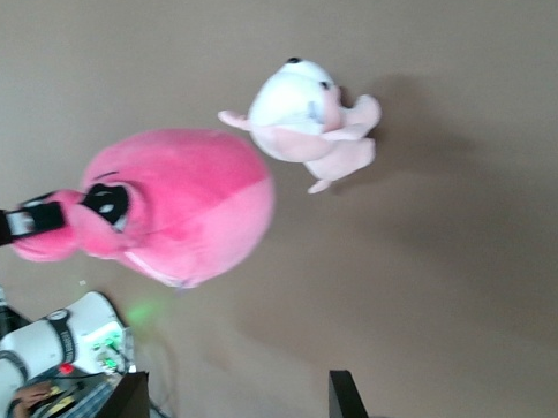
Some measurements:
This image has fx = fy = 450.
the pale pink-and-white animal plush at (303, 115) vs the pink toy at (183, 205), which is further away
pale pink-and-white animal plush
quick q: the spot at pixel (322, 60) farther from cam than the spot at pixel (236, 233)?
yep
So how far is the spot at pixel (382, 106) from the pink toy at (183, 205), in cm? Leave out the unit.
36.1
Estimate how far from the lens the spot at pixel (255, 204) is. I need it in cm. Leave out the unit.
33.7
